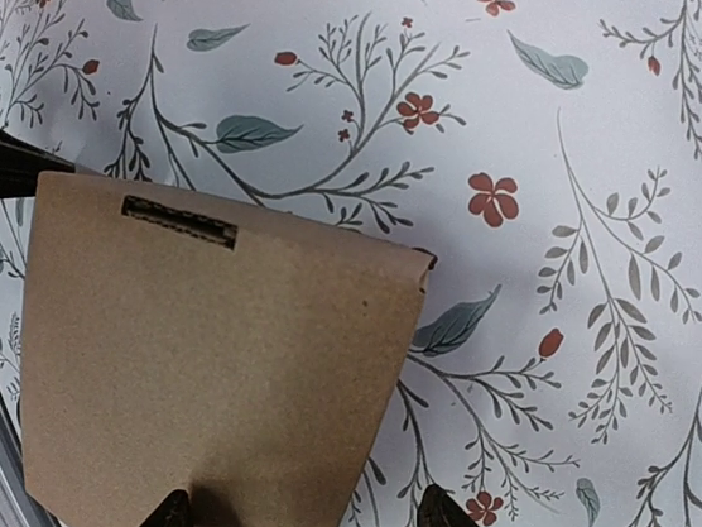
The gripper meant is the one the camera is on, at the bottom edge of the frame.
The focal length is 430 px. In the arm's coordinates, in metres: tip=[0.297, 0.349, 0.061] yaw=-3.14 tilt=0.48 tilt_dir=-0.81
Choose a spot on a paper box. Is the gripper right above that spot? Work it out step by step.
Paper box: at (215, 341)
Going straight down, the gripper lands at: (305, 510)
Gap right in the image ~ -0.015 m
Gap up in the image ~ 0.043 m
Image right, in the arm's axes = (cos(yaw), sin(yaw)) = (cos(-3.14), sin(-3.14)) = (-1.000, -0.002)
Image up, in the arm's axes = (-sin(yaw), cos(yaw)) = (0.002, -1.000)
Move = gap right * image right + gap up * image up = -0.015 * (-1.000, -0.002) + 0.043 * (0.002, -1.000) = (0.015, -0.043) m
Goal = tip + move = (0.297, 0.349) + (0.015, -0.043) = (0.312, 0.306) m
Distance to move = sqrt(0.015**2 + (-0.043)**2) = 0.046 m
Lined up (within 0.02 m)? 0.046 >= 0.02, so no
